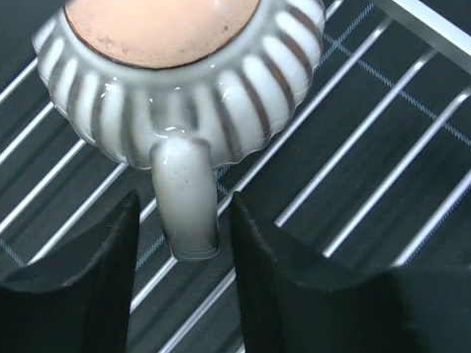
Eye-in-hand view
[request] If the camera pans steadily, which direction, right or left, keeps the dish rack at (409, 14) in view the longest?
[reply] right
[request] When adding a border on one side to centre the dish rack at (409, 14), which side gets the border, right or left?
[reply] right
